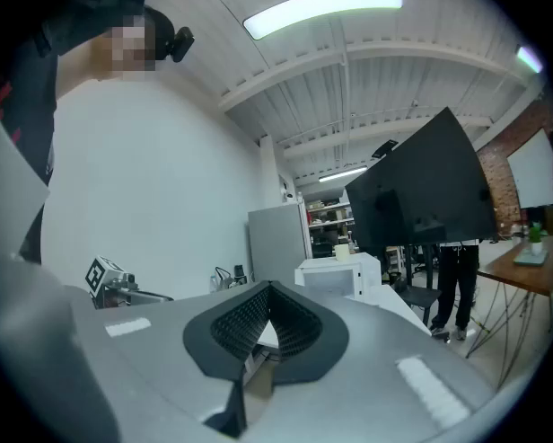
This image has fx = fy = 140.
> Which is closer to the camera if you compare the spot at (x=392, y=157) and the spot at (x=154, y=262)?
spot at (x=154, y=262)
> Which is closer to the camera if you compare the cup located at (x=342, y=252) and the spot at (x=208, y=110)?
cup located at (x=342, y=252)
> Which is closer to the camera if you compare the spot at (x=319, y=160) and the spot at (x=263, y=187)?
spot at (x=263, y=187)
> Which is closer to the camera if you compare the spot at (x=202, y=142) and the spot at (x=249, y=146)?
spot at (x=202, y=142)
